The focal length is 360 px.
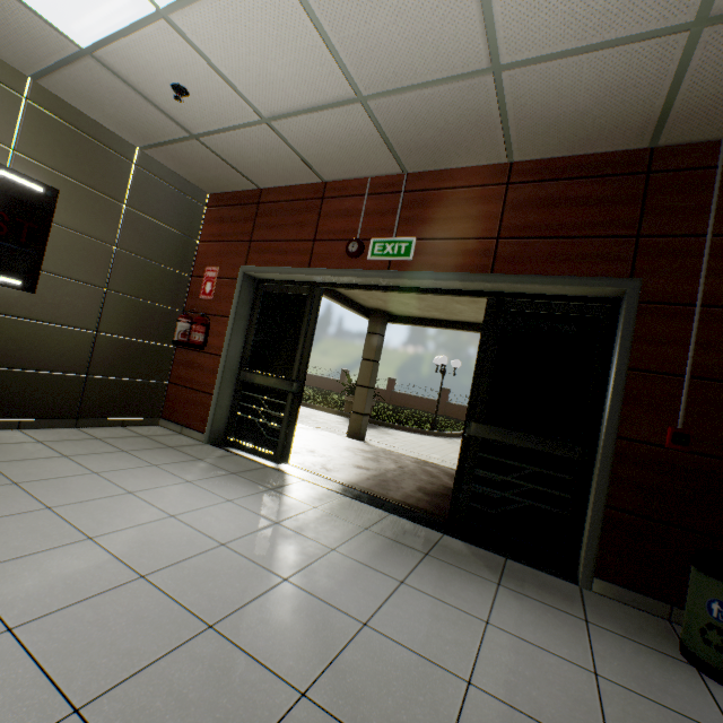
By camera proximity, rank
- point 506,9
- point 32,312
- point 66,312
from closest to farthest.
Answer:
1. point 506,9
2. point 32,312
3. point 66,312

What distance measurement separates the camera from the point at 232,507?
2777mm

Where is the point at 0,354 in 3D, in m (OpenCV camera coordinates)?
(-3.44, -0.07, 3.45)

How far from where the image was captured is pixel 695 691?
5.67ft

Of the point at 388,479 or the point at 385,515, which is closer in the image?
the point at 385,515

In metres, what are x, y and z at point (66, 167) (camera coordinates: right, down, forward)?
(-3.00, -1.97, 3.67)

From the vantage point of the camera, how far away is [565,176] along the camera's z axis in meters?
3.00

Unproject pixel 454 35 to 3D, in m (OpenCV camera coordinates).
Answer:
(0.56, -1.96, 2.17)

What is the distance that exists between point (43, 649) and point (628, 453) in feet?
10.9

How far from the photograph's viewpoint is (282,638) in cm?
156

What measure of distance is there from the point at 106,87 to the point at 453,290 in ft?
12.0

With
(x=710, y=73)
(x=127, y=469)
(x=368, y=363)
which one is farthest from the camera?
(x=368, y=363)

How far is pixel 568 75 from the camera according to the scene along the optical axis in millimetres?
2281

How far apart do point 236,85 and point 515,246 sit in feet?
8.69

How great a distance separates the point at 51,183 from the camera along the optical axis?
359 centimetres

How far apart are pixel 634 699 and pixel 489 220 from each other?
126 inches

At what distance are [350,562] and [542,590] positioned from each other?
1.32 metres

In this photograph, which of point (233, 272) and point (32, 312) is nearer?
point (32, 312)

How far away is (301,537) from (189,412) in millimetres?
2914

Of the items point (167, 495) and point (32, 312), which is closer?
point (167, 495)

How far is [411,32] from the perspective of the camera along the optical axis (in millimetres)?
2201

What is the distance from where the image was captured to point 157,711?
1155 mm

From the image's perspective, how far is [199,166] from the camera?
4355 millimetres
